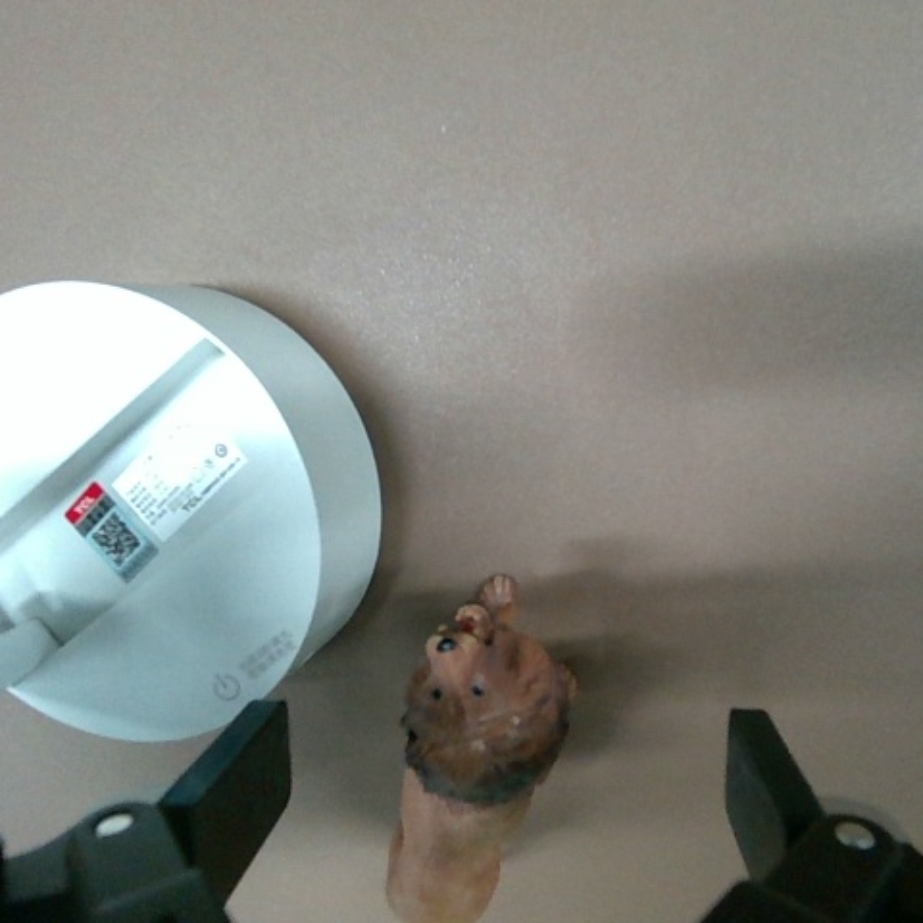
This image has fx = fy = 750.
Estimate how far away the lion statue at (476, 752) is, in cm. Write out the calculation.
True size ≈ 3.0 cm
Edges: (406, 739), (553, 768)
Apparent size = √((553 − 406)² + (768 − 739)²) = 150 px
Distance = focal length × true size / apparent size = 750 × 3.0 / 150 = 15.0 cm
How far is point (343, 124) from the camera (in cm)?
18.7
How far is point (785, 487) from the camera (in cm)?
18.7
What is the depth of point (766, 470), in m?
0.19
